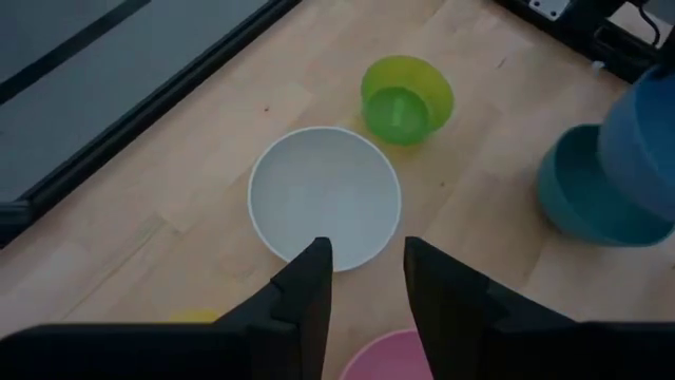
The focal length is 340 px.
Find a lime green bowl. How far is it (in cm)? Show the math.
Location: (406, 91)
Edge pixels: (407, 56), (407, 144)
Apparent size = 144 - 56 = 88 px
Physical size ≈ 11.5 cm
Depth = focal length * physical size / apparent size = 340 * 11.5 / 88 = 44.4 cm
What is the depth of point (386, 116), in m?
0.458
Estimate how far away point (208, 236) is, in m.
0.371
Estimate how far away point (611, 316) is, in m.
0.396
